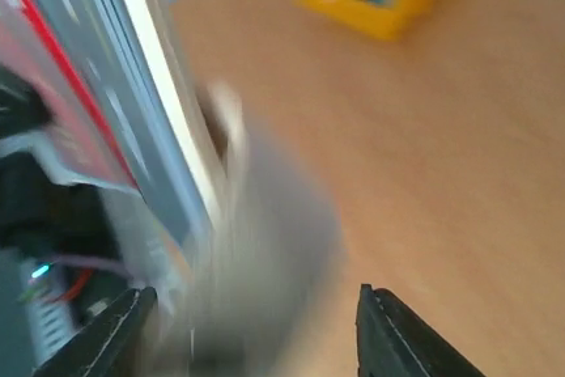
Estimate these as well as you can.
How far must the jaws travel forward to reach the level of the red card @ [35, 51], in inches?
About 3.2 in along the axis.
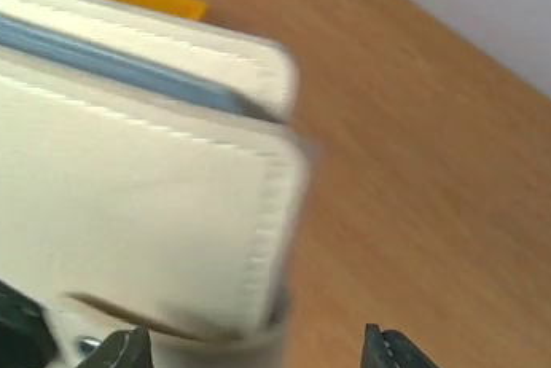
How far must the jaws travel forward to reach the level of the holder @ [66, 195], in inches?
About 0.5 in along the axis.
